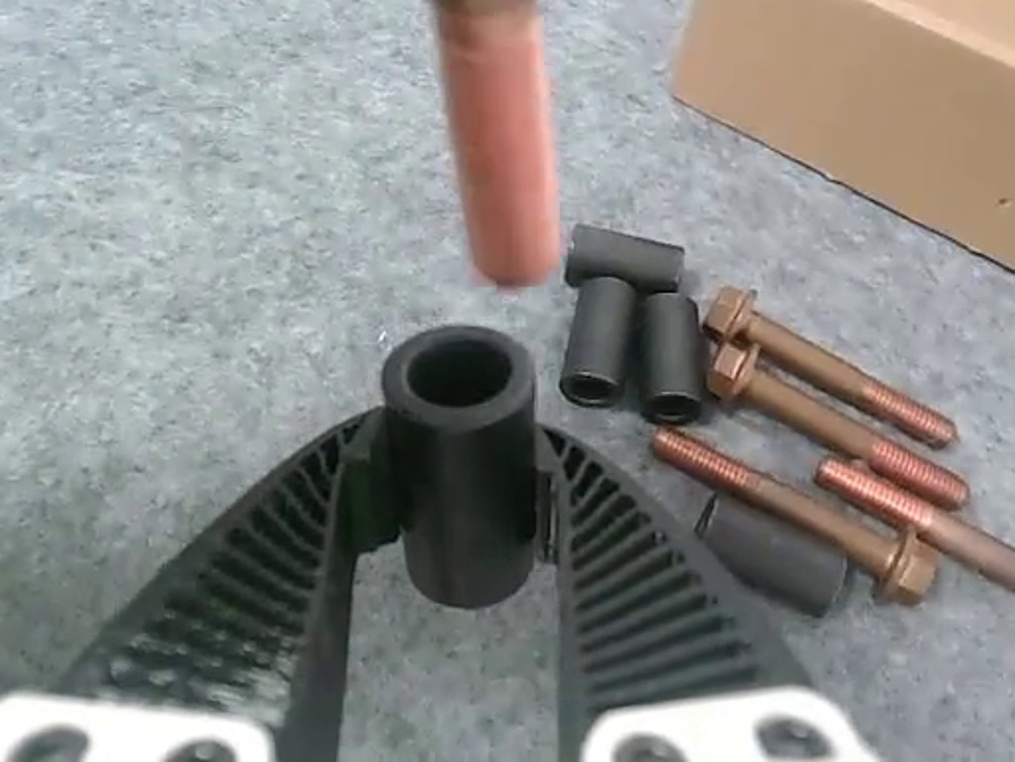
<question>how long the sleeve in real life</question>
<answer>4.2 cm</answer>
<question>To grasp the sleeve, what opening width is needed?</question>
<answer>1.8 cm</answer>
